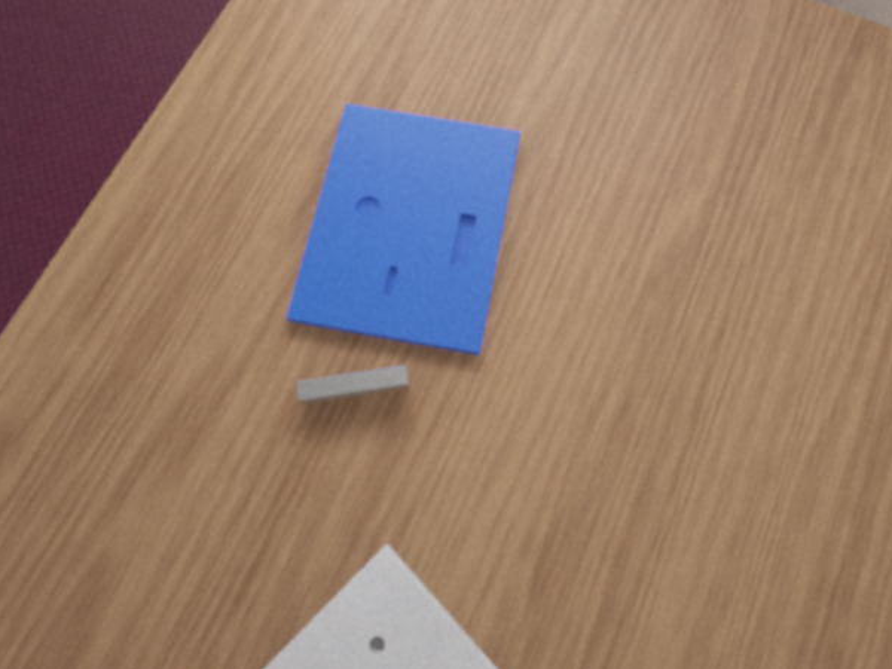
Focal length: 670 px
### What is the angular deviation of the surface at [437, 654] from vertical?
Roughly 90°.

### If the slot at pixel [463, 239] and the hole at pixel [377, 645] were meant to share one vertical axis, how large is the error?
Roughly 23.2 centimetres.

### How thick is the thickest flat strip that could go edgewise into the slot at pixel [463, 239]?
Roughly 1.0 centimetres.

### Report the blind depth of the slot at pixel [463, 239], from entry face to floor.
Roughly 0.5 centimetres.

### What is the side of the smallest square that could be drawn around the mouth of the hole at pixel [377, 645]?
Roughly 0.8 centimetres.

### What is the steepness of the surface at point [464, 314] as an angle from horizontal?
Roughly 0°.

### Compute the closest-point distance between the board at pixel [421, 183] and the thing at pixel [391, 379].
Roughly 1.6 centimetres.

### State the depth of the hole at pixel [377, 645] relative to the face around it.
Roughly 0.7 centimetres.

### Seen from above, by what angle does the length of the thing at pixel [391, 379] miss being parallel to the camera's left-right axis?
Roughly 8°.

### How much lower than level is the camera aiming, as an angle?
Roughly 77°.

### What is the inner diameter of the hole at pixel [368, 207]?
Roughly 1.6 centimetres.

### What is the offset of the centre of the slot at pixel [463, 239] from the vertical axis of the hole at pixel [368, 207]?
Roughly 6.5 centimetres.

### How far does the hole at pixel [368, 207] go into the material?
Roughly 0.3 centimetres.

